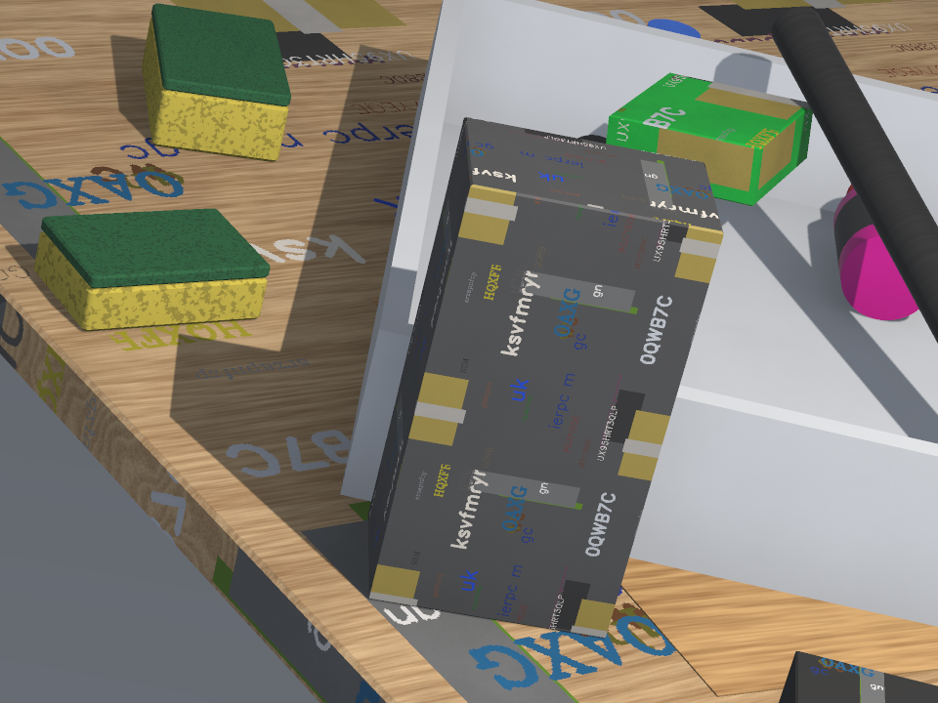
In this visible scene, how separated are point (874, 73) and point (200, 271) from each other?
2.002ft

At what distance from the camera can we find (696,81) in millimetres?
1392

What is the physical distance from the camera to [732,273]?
4.561ft

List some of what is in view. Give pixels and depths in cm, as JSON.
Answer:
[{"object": "box", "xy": [539, 377], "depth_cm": 102.6}]

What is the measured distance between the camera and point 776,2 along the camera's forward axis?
1.767 meters

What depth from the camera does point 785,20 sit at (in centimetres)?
138.6

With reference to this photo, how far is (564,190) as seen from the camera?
3.288 ft

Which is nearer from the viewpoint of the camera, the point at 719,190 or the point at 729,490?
the point at 729,490

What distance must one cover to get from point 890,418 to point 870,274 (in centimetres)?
10.4

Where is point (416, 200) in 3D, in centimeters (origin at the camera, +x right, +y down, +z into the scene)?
(-2.2, -6.4, 120.8)

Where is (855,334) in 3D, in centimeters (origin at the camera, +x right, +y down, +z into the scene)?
(18.4, -0.8, 136.0)

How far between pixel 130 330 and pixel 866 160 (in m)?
0.351

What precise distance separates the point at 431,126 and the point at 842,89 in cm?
20.5

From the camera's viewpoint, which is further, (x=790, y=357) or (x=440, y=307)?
(x=790, y=357)

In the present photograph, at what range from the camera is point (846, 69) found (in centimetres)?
136.0

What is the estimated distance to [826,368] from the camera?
4.333 feet

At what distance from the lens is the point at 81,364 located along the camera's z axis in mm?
1175

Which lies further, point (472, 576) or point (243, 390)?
point (243, 390)
